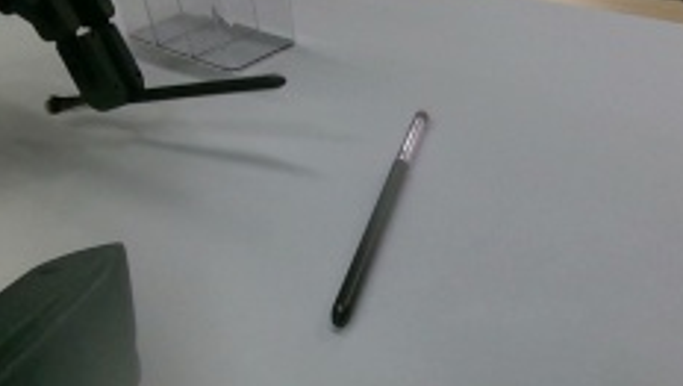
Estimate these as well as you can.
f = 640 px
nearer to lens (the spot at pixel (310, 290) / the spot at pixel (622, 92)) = spot at pixel (310, 290)
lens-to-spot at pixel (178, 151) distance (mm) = 344
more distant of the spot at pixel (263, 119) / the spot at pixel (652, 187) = spot at pixel (263, 119)
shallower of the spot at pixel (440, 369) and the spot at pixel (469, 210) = spot at pixel (440, 369)
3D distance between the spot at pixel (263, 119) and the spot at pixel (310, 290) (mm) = 147
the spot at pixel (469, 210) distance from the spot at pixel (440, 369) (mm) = 88
